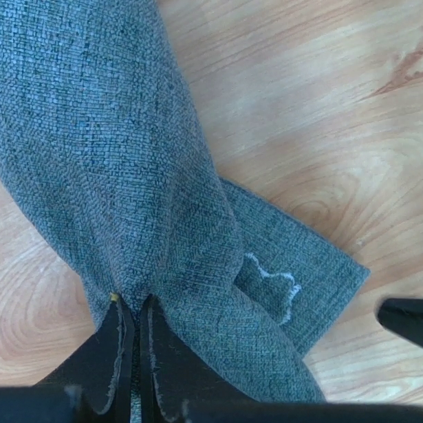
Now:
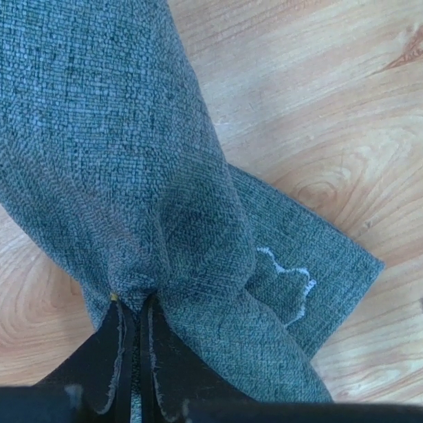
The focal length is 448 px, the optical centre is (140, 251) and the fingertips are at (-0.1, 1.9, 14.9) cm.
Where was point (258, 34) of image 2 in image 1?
[249, 65]
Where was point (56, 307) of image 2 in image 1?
[63, 315]
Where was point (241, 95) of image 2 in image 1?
[234, 121]
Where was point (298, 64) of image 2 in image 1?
[288, 92]
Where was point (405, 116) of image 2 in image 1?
[396, 139]
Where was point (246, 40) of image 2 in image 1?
[238, 71]
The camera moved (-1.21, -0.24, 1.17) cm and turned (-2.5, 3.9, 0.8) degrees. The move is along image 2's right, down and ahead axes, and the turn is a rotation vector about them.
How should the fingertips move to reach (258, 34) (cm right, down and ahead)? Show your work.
In image 1: (249, 65)
Lens distortion: small
Corrected for the turn = (249, 65) rotated by (2.5, -3.9, -0.8) degrees = (216, 43)
Disparity in x = 216 − 258 = -42 px
Pixels from centre = 216 − 140 = 76 px
Depth = (focal length × move right − pixels from centre × move ahead) ÷ disparity = (448 × (-1.21) − 76 × 1.17) ÷ (-42) = (-542.08 − 88.92) ÷ (-42) = -631 ÷ (-42) = 15.0 cm
Right of the camera = (x − centre x) × depth ÷ focal length = (258 − 140) × 15.0 ÷ 448 = 4.0 cm
Down from the camera = (y − centre y) × depth ÷ focal length = (34 − 251) × 15.0 ÷ 448 = -7.3 cm
Offset = (right, down, depth) − fingertips = (4.0, -7.3, 15.0) − (-0.1, 1.9, 14.9) = (4.1, -9.2, 0.1) cm
Is that point where the fingertips would close? no
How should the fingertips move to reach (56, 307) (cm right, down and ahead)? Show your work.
In image 1: (63, 315)
Lens distortion: small
Corrected for the turn = (63, 315) rotated by (2.5, -3.9, -0.8) degrees = (32, 297)
Disparity in x = 32 − 56 = -24 px
Pixels from centre = 32 − 140 = -108 px
Depth = (focal length × move right − pixels from centre × move ahead) ÷ disparity = (448 × (-1.21) − (-108) × 1.17) ÷ (-24) = (-542.08 − (-126.36)) ÷ (-24) = -415.72 ÷ (-24) = 17.3 cm
Right of the camera = (x − centre x) × depth ÷ focal length = (56 − 140) × 17.3 ÷ 448 = -3.2 cm
Down from the camera = (y − centre y) × depth ÷ focal length = (307 − 251) × 17.3 ÷ 448 = 2.2 cm
Offset = (right, down, depth) − fingertips = (-3.2, 2.2, 17.3) − (-0.1, 1.9, 14.9) = (-3.1, 0.3, 2.4) cm
Is that point where the fingertips would close? no
